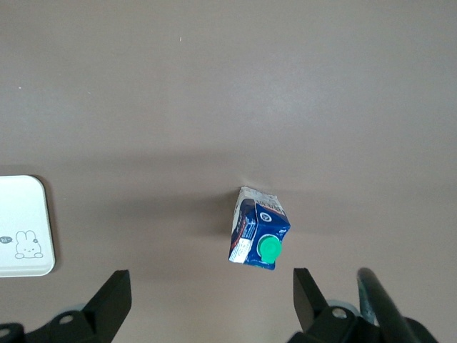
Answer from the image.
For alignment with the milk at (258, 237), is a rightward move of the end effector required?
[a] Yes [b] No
a

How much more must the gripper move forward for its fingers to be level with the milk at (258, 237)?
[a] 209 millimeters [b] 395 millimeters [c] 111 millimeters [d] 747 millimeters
a

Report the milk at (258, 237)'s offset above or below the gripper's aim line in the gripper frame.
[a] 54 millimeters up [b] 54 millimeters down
b

